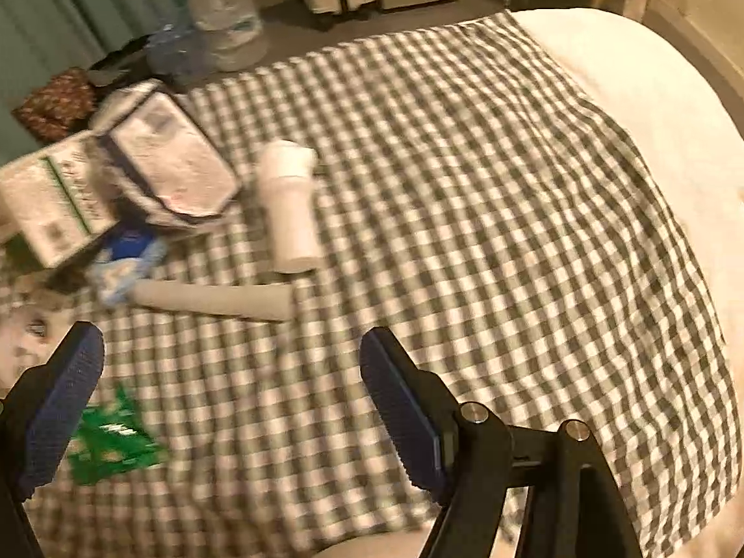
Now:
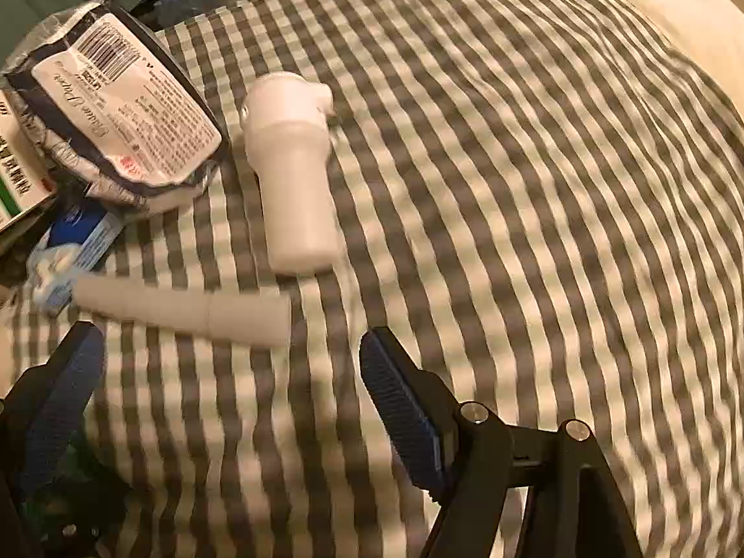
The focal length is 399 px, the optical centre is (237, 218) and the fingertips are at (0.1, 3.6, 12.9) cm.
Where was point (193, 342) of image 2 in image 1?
[223, 322]
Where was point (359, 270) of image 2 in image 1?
[334, 269]
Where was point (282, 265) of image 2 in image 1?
[283, 267]
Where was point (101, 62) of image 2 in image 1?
[158, 129]
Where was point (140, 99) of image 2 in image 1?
[184, 156]
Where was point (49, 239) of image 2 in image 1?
[112, 254]
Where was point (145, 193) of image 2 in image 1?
[190, 221]
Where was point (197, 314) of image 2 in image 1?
[225, 303]
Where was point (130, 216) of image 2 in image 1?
[174, 238]
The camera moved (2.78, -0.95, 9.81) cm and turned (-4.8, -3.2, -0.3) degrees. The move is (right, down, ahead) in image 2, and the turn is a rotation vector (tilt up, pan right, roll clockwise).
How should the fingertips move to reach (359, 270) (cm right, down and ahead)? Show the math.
Same point in image 1: (334, 269)
Lens distortion: small
With the camera's turn undone = (334, 269) rotated by (4.8, 3.2, 0.3) degrees = (357, 236)
Shift in y = 236 − 270 = -34 px
Pixels from centre = 236 − 218 = 18 px
Depth = (focal length × move down − pixels from centre × move ahead) ÷ shift = (399 × (-0.95) − 18 × 9.81) ÷ (-34) = (-379.05 − 176.58) ÷ (-34) = -555.63 ÷ (-34) = 16.3 cm
Right of the camera ≈ 5.2 cm
Down from the camera ≈ 2.2 cm
Offset = (right, down, depth) − fingertips = (5.2, 2.2, 16.3) − (0.1, 3.6, 12.9) = (5.1, -1.4, 3.4) cm
Is that point where the fingertips would close? no
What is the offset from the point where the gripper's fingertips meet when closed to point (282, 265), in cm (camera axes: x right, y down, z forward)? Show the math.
Same point in image 1: (283, 267)
Lens distortion: small
With the camera's turn undone = (283, 267) rotated by (4.8, 3.2, 0.3) degrees = (305, 234)
Shift in y = 234 − 265 = -31 px
Pixels from centre = 234 − 218 = 16 px
Depth = (focal length × move down − pixels from centre × move ahead) ÷ shift = (399 × (-0.95) − 16 × 9.81) ÷ (-31) = (-379.05 − 156.96) ÷ (-31) = -536.01 ÷ (-31) = 17.3 cm
Right of the camera = (x − centre x) × depth ÷ focal length = (282 − 237) × 17.3 ÷ 399 = 2.0 cm
Down from the camera = (y − centre y) × depth ÷ focal length = (265 − 218) × 17.3 ÷ 399 = 2.0 cm
Offset = (right, down, depth) − fingertips = (2.0, 2.0, 17.3) − (0.1, 3.6, 12.9) = (1.9, -1.6, 4.4) cm
Is that point where the fingertips would close? no
